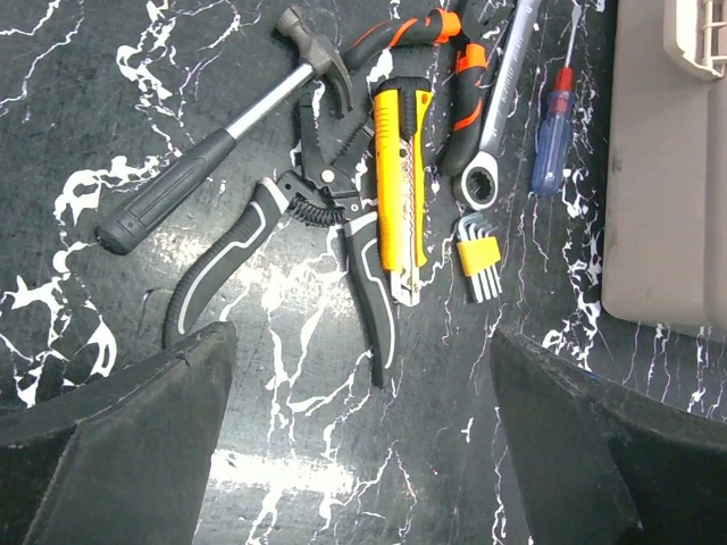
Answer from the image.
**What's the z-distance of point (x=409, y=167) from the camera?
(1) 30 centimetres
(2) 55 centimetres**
1

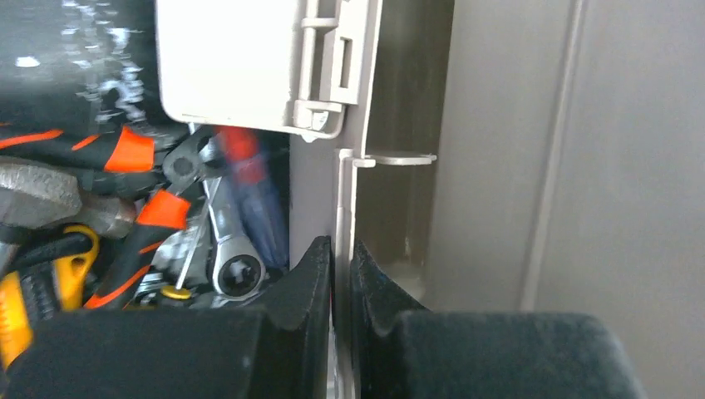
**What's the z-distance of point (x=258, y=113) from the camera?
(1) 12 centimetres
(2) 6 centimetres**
1

